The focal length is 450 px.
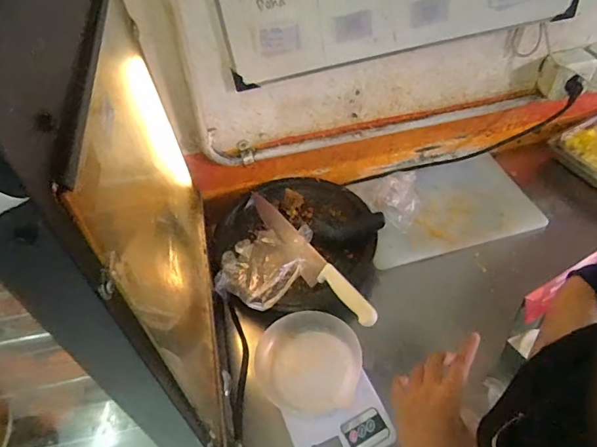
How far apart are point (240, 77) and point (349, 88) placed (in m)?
0.198

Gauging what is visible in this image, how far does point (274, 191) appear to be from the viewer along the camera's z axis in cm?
89.0

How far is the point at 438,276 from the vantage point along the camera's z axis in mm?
822

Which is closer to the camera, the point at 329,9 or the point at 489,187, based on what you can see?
the point at 329,9

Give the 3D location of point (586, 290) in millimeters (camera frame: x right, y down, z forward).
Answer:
(266, 62, 417)

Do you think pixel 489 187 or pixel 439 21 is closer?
pixel 439 21

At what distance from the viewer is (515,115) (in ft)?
3.103

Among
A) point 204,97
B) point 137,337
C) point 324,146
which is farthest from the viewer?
point 324,146

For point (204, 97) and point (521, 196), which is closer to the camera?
point (204, 97)

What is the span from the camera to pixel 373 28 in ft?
2.379

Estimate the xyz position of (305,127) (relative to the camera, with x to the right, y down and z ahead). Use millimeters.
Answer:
(13, -180, 844)

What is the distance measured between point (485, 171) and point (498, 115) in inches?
4.70

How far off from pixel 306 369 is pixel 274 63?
48.4 centimetres

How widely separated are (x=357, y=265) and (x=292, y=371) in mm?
233

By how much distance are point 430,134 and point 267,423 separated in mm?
625

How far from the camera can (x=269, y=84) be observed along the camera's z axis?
2.492 ft

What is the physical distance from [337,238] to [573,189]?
21.47 inches

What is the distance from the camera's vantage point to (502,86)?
34.82 inches

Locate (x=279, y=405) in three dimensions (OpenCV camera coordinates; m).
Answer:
(-0.027, 0.260, 0.643)

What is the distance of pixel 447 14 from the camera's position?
0.736 metres

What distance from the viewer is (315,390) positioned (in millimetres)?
658

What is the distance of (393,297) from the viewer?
0.808 meters

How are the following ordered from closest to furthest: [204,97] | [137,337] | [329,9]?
1. [137,337]
2. [329,9]
3. [204,97]
